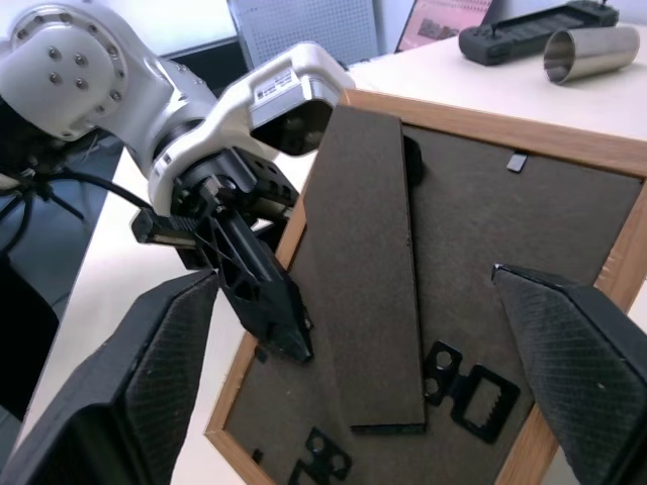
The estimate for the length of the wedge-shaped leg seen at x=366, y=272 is 106 millimetres.
